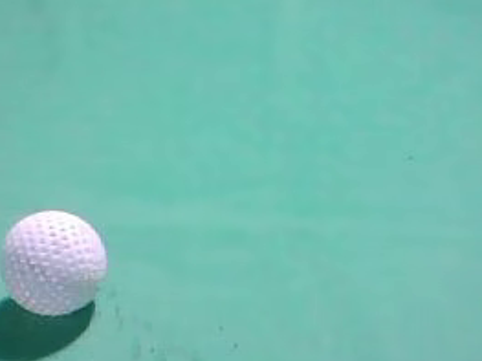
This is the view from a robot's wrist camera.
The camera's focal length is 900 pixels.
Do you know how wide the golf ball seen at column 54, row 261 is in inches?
1.5
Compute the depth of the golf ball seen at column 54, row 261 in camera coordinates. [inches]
12.8
